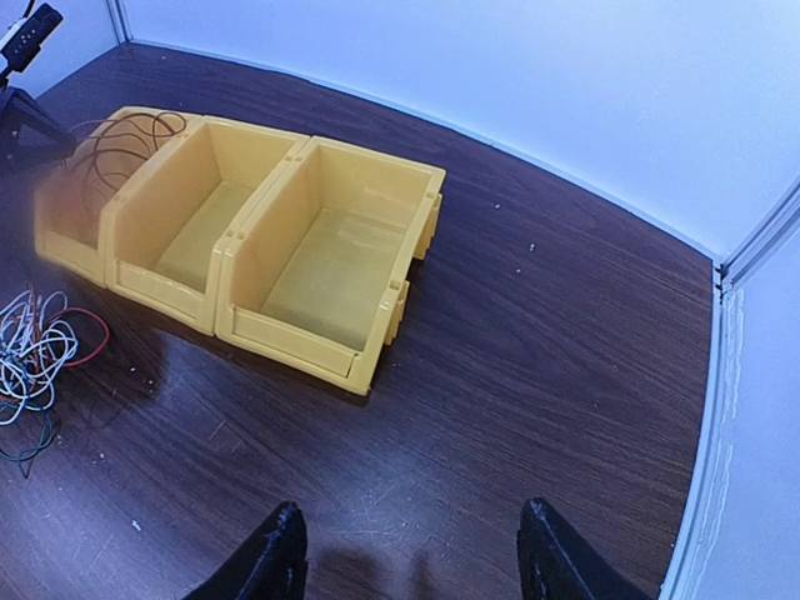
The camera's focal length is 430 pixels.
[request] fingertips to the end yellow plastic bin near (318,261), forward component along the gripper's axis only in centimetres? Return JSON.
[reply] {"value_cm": 28.0}
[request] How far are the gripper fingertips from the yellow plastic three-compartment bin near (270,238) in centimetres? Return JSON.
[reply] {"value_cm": 25.9}
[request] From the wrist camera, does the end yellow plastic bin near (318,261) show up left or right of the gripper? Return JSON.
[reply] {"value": "left"}
